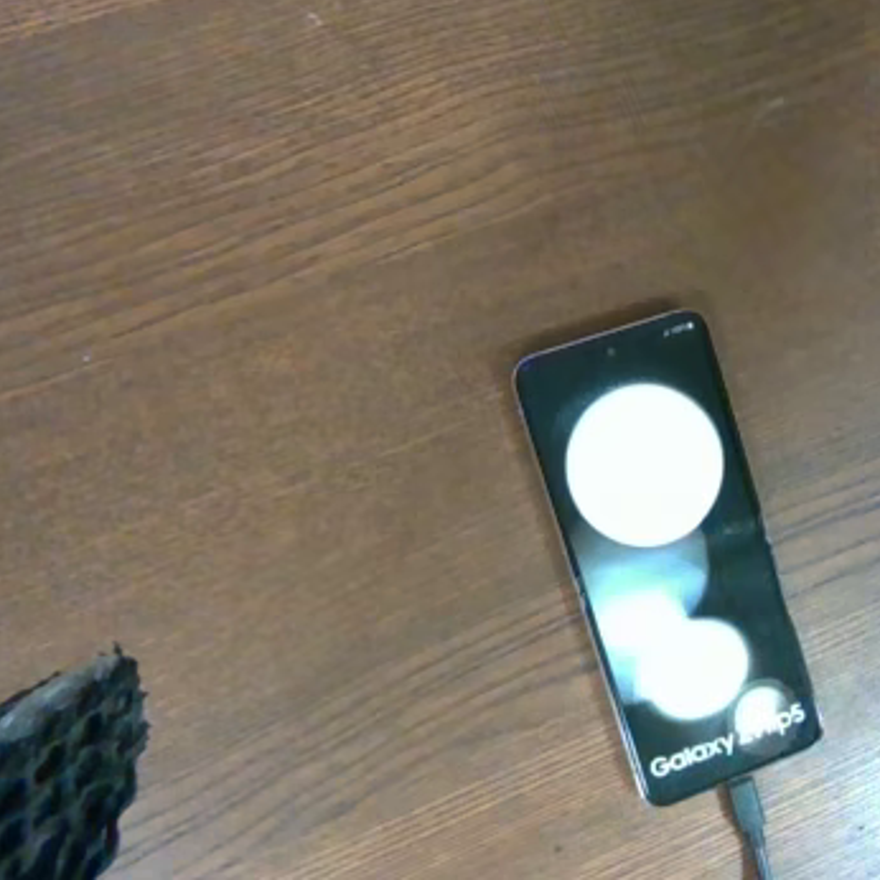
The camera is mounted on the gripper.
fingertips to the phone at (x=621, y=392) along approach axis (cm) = 19.0
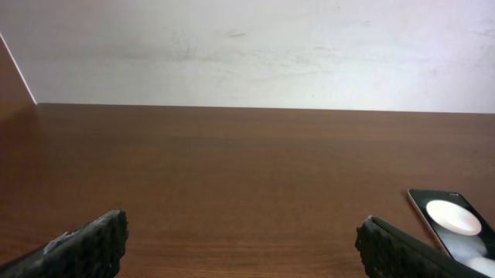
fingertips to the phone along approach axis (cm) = 15.0
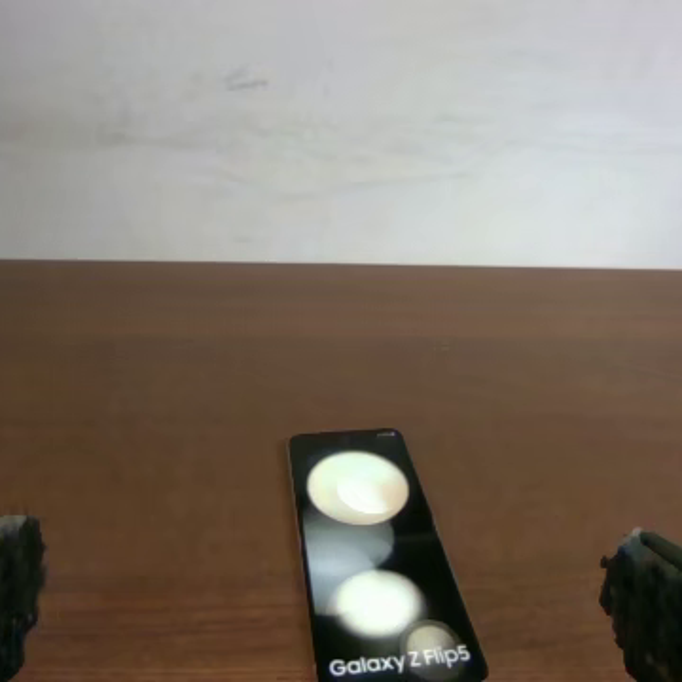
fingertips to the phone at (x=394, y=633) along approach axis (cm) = 11.0
